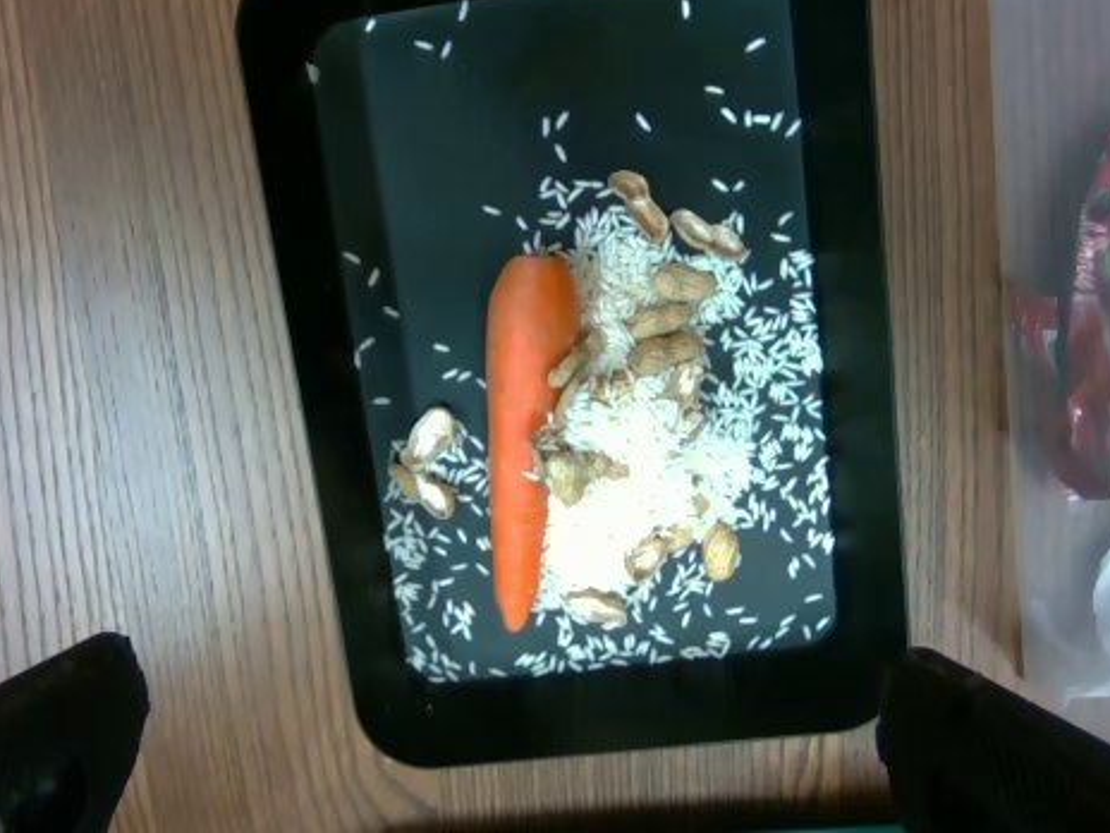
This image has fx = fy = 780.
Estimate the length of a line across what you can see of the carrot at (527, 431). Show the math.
Actual size ≈ 13.6 cm
Endpoints: (517, 631), (536, 258)
Size in the image = sqrt((536 - 517)^2 + (631 - 258)^2) = 373 px
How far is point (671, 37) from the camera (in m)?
0.263
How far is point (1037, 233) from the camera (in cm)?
26.7
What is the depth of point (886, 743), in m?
0.096
